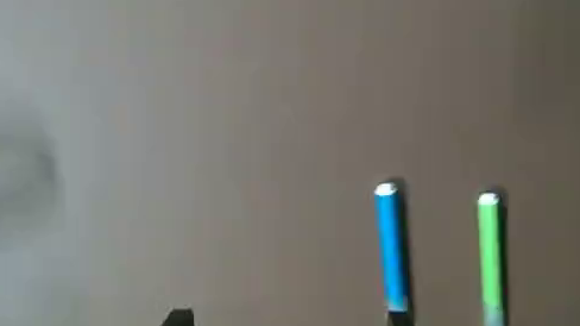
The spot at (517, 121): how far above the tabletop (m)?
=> 0.000m
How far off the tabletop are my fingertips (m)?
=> 0.202m
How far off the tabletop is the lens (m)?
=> 0.339m
